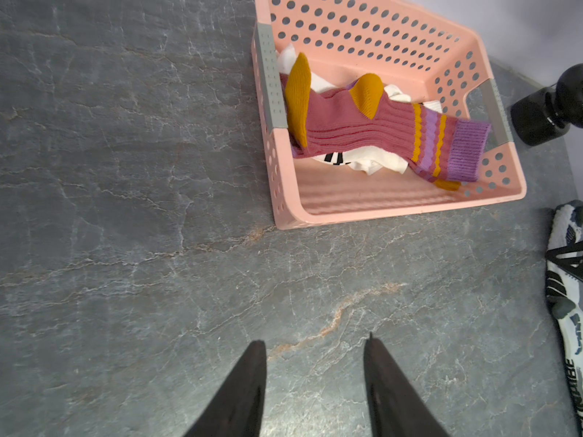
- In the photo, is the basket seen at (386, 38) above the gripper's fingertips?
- yes
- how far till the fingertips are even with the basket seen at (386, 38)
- 29.2 cm
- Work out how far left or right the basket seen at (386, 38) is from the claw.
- right by 9.2 cm
